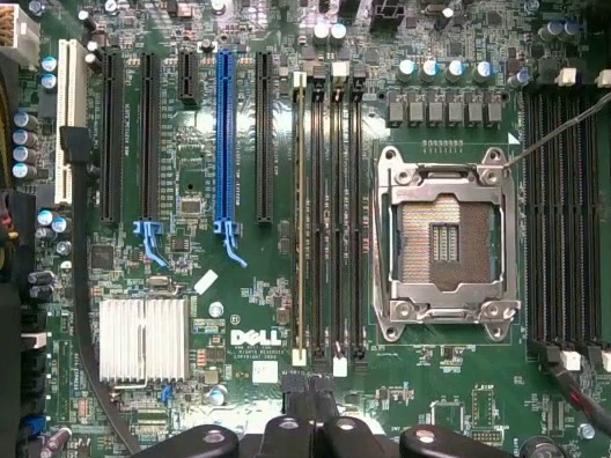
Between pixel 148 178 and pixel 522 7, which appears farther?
pixel 522 7

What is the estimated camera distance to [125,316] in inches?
9.04

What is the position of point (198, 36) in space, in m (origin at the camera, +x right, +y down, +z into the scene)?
(-0.059, -0.105, 0.248)

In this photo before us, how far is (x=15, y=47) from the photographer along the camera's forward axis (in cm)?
22.1

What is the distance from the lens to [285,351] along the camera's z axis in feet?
0.786

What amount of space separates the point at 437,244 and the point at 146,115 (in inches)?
6.65

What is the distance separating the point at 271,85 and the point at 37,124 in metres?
0.129

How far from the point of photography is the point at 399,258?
24.2 cm

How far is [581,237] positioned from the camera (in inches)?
9.74

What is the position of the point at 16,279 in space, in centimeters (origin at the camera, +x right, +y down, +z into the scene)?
(-14.4, 2.5, 21.8)

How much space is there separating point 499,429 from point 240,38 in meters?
0.252

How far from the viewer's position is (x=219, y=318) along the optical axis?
24.0cm

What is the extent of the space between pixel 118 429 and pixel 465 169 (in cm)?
22.7

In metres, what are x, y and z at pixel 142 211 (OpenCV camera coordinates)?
(-0.085, -0.009, 0.235)

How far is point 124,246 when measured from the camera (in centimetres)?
24.0

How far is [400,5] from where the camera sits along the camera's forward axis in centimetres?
25.2

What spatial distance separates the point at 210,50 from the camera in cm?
24.7

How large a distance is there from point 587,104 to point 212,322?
0.760 feet

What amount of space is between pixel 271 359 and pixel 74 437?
113 millimetres
